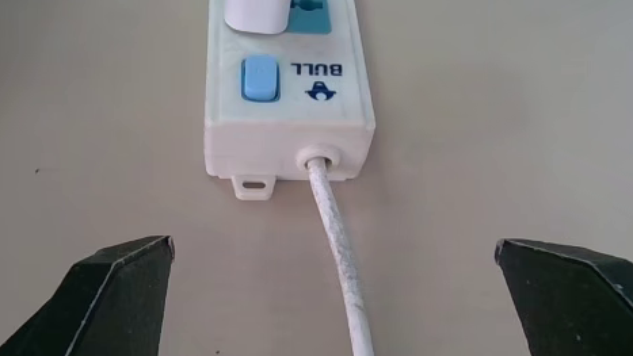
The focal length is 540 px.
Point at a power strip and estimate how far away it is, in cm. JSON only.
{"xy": [288, 107], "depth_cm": 18.7}
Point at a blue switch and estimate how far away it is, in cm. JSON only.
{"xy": [260, 71], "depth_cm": 18.8}
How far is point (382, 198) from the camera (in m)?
0.221
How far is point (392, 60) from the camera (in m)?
0.263
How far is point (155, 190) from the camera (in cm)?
20.7
